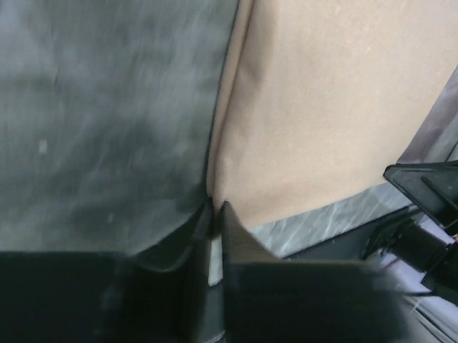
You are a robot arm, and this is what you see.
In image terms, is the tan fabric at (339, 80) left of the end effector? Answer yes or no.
no

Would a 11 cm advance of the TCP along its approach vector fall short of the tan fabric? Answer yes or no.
no

